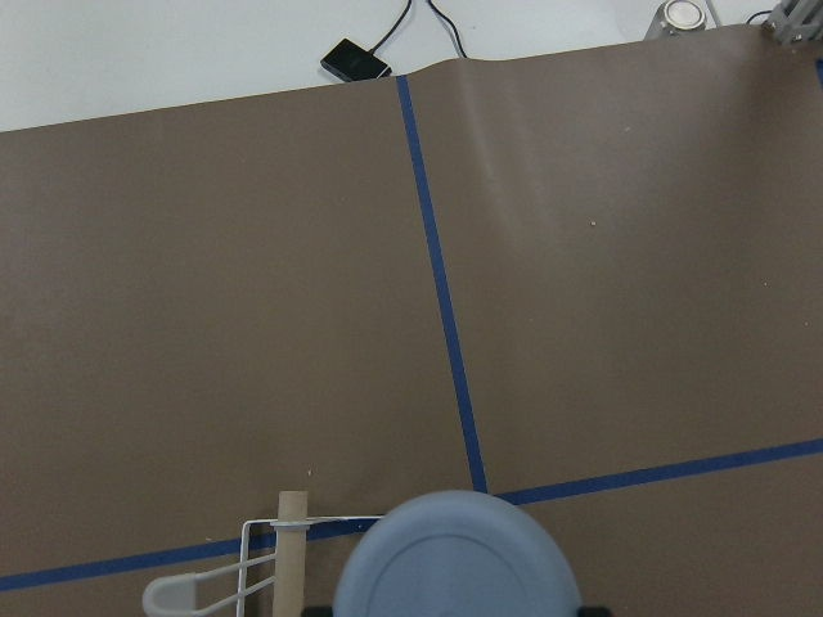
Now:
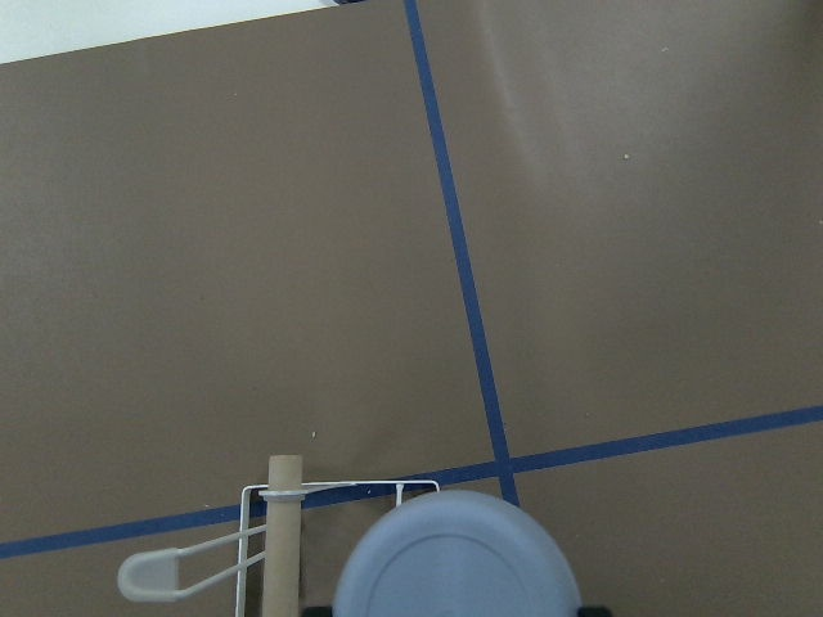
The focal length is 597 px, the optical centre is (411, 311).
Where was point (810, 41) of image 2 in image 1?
[755, 123]
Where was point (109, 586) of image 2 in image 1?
[116, 616]
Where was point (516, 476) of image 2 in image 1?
hidden
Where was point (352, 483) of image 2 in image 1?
[345, 519]
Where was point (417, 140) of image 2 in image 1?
[407, 205]
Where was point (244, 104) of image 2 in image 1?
[251, 170]
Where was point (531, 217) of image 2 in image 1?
[509, 276]
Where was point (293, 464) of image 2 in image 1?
[300, 498]
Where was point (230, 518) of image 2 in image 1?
[231, 551]
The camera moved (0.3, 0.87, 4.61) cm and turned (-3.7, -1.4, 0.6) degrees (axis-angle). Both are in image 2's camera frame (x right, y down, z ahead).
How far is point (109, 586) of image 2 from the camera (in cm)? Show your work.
Same point in image 1: (116, 616)
Lens distortion: small
Corrected for the turn = (116, 616) rotated by (3.7, 1.4, -0.6) degrees = (145, 569)
Disparity in x = 145 - 109 = 36 px
Pixels from centre = 145 - 411 = -266 px
Depth = (focal length × move right - pixels from centre × move ahead) / disparity = (597 × 0.3 - (-266) × 4.61) / 36 = (179.1 - (-1226.26)) / 36 = 1405.36 / 36 = 39.0 cm
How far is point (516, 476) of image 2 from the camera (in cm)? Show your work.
Same point in image 1: hidden, so can't triangulate
Estimated depth ≈ 40.4 cm
